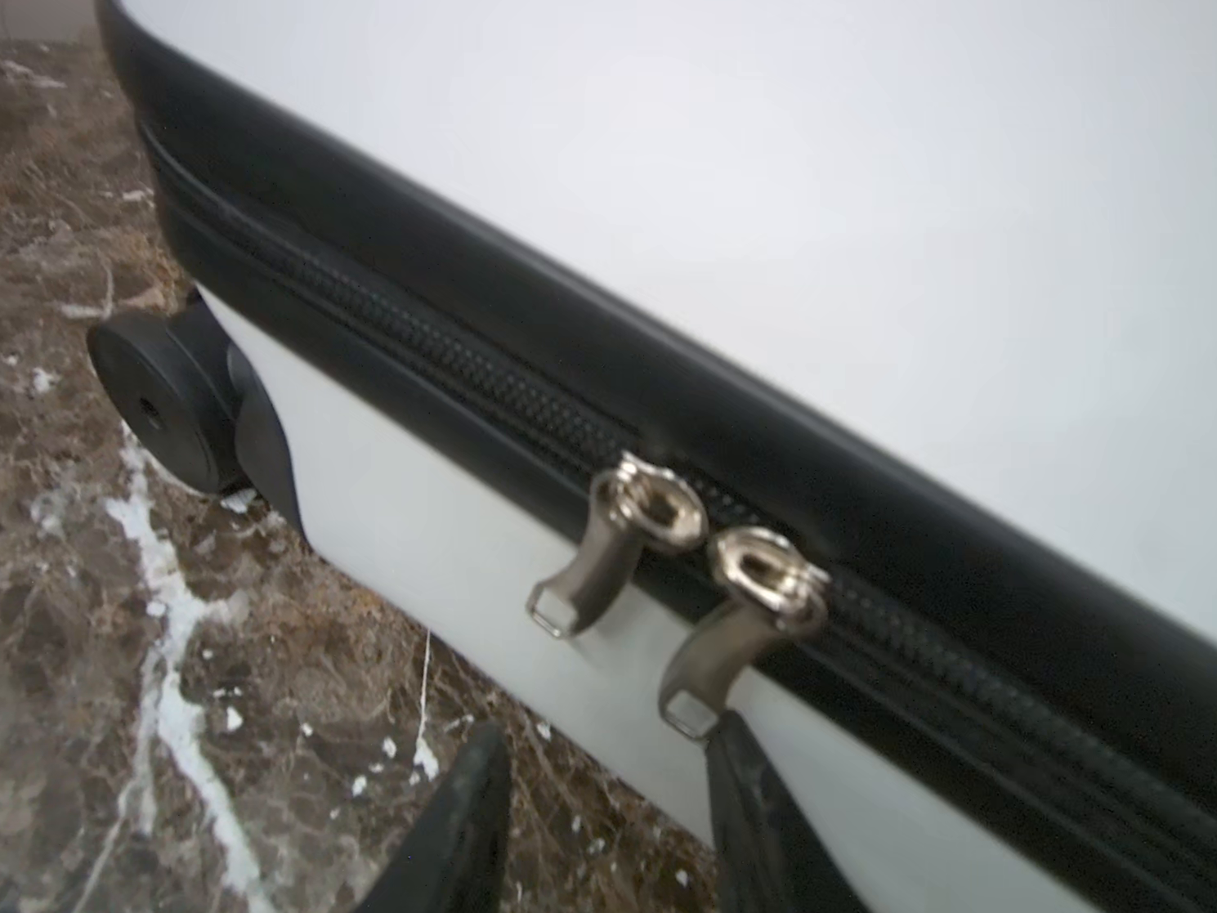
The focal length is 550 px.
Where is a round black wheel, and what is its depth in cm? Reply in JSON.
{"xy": [172, 392], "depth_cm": 15.9}
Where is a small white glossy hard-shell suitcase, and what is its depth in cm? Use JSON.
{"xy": [787, 324], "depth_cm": 6.1}
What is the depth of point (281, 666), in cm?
16.1
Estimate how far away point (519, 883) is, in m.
0.140
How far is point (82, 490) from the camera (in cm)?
18.2
